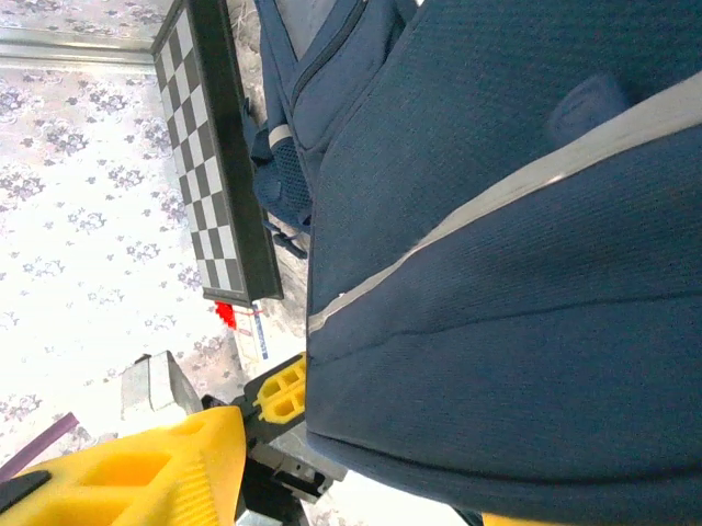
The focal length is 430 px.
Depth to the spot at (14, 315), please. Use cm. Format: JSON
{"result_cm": 56.8}

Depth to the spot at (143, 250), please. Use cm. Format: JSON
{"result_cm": 66.1}

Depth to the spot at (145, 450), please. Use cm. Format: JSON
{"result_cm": 7.2}

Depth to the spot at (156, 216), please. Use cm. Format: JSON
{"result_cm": 67.2}

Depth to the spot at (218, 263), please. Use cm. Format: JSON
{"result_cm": 55.0}

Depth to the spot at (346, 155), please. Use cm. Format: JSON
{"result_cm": 20.5}

